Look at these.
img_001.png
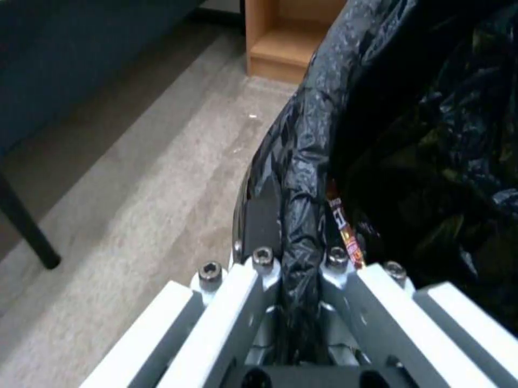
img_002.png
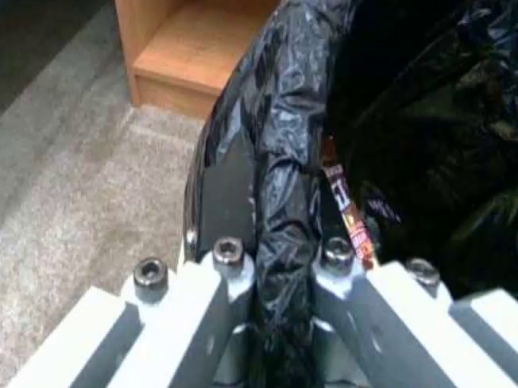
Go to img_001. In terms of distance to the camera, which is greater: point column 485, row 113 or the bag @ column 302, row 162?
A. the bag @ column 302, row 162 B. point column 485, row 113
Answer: B
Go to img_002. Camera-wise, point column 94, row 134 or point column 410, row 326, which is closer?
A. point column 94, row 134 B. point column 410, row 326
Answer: B
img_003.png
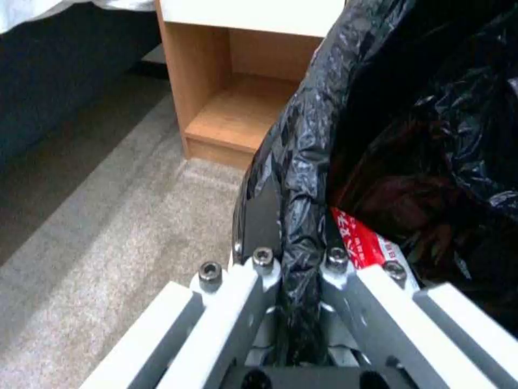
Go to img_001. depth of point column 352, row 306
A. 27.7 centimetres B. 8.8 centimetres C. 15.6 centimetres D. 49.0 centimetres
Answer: B
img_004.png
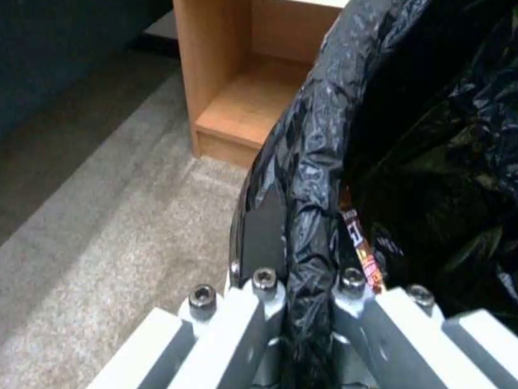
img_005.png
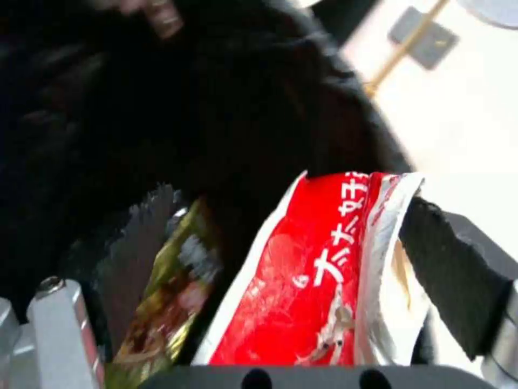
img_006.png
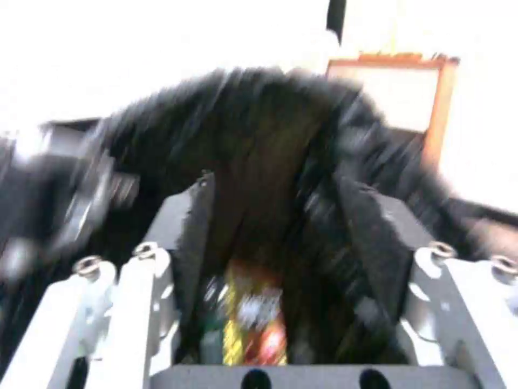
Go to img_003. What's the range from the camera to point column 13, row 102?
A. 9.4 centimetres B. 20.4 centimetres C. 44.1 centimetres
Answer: C
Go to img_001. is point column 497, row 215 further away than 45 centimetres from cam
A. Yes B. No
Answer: B
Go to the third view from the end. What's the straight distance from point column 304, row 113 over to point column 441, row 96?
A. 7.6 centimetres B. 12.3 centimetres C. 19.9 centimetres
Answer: B
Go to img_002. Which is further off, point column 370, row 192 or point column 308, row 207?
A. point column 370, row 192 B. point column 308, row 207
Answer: A
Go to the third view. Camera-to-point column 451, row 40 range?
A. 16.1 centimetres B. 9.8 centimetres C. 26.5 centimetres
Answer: A
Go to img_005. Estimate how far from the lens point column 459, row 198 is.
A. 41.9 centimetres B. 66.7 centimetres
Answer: B
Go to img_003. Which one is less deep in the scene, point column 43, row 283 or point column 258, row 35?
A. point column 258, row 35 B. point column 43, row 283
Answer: B
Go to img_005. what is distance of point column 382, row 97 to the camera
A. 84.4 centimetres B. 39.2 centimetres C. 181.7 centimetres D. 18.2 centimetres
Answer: A
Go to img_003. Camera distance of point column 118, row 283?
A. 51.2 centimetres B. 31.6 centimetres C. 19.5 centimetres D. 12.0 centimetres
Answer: A
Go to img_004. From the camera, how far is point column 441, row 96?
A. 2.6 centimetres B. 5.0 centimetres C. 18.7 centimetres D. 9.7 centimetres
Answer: C
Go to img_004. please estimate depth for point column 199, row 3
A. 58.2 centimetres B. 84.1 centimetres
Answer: A
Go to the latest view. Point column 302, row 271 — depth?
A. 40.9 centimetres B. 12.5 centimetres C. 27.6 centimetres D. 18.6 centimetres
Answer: C
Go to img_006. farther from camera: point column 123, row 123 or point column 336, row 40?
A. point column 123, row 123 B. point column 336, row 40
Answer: B
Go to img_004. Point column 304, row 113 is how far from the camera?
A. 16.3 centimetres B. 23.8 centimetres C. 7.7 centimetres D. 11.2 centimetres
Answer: D
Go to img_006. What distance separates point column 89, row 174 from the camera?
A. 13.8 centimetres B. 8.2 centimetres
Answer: A
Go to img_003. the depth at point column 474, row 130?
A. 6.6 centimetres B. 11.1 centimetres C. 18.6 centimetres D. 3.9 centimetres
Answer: C
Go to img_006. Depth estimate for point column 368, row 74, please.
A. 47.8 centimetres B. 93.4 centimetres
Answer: B
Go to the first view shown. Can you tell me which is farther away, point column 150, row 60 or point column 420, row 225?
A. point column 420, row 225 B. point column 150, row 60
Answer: B
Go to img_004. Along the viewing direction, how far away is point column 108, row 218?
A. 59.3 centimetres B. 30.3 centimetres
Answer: A
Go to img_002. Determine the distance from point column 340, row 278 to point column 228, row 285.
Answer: 2.8 centimetres
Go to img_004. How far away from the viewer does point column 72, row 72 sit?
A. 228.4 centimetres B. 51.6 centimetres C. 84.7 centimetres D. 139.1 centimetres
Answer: B
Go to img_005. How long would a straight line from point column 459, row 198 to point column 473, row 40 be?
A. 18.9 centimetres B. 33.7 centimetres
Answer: B
